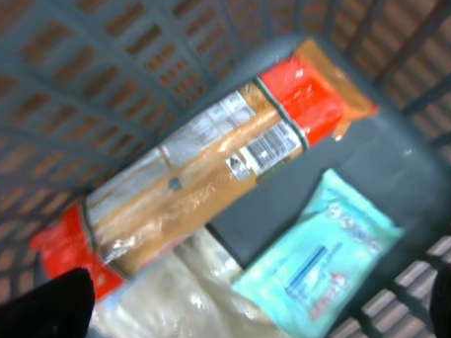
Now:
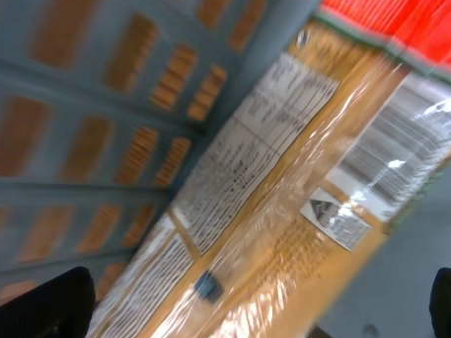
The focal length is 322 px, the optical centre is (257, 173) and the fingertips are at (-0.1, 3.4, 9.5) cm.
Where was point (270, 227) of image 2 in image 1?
[210, 164]
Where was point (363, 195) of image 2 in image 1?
[251, 161]
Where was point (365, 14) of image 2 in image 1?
[275, 89]
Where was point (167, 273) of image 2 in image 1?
[153, 174]
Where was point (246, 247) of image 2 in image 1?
[197, 170]
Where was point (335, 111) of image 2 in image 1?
[251, 124]
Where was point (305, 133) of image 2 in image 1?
[236, 130]
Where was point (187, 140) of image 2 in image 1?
[174, 112]
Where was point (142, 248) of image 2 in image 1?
[137, 162]
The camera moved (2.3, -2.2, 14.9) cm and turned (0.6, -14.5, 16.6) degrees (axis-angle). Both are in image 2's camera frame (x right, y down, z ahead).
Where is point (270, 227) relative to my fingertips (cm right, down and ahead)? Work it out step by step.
Match in image 1: (210, 164)
Lens distortion: small
Corrected for the turn = (210, 164) rotated by (-0.6, 14.5, -16.6) degrees = (291, 169)
Shift in y = 169 - 227 = -58 px
Pixels from centre = 169 - 173 = -4 px
Depth = (focal length × move down - pixels from centre × move ahead) / shift = (322 × (-2.2) - (-4) × 14.9) / (-58) = (-708.4 - (-59.6)) / (-58) = -648.8 / (-58) = 11.2 cm
Right of the camera = (x - centre x) × depth / focal length = (270 - 257) × 11.2 / 322 = 0.5 cm
Down from the camera = (y - centre y) × depth / focal length = (227 - 173) × 11.2 / 322 = 1.9 cm
From the fingertips = (right, down, depth) - fingertips = (0.5, 1.9, 11.2) - (-0.1, 3.4, 9.5) = (0.6, -1.5, 1.7) cm
Between the fingers? no
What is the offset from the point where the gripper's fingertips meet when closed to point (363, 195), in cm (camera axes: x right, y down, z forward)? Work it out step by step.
Match in image 1: (251, 161)
Lens distortion: small
Corrected for the turn = (251, 161) rotated by (-0.6, 14.5, -16.6) degrees = (330, 154)
Shift in y = 154 - 195 = -41 px
Pixels from centre = 154 - 173 = -19 px
Depth = (focal length × move down - pixels from centre × move ahead) / shift = (322 × (-2.2) - (-19) × 14.9) / (-41) = (-708.4 - (-283.1)) / (-41) = -425.3 / (-41) = 10.4 cm
Right of the camera = (x - centre x) × depth / focal length = (363 - 257) × 10.4 / 322 = 3.4 cm
Down from the camera = (y - centre y) × depth / focal length = (195 - 173) × 10.4 / 322 = 0.7 cm
From the fingertips = (right, down, depth) - fingertips = (3.4, 0.7, 10.4) - (-0.1, 3.4, 9.5) = (3.5, -2.7, 0.9) cm
Between the fingers? no
